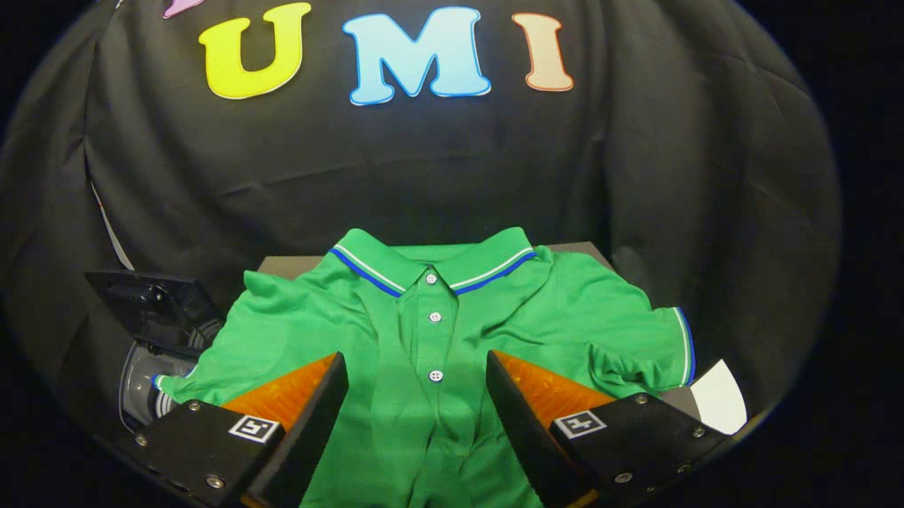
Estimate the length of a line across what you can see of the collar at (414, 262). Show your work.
Physical size ≈ 16.0 cm
Edge pixels: (344, 263), (525, 261)
Size in the image = √((525 − 344)² + (263 − 261)²) = 181 px
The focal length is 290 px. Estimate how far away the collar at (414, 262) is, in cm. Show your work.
Distance = focal length × physical size / size in the image = 290 × 16.0 / 181 = 25.6 cm
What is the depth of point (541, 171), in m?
0.79
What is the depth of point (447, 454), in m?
0.12
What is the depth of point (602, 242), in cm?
84.6
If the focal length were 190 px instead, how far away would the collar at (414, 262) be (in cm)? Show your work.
Distance = focal length × physical size / size in the image = 190 × 16.0 / 181 = 16.8 cm
